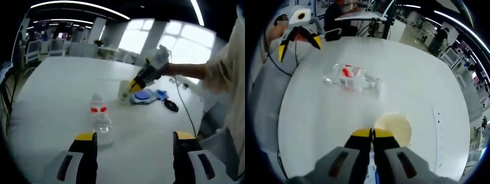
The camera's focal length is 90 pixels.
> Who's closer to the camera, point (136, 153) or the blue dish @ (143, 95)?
Point (136, 153)
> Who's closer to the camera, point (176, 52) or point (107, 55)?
Point (176, 52)
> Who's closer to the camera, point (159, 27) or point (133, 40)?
Point (159, 27)
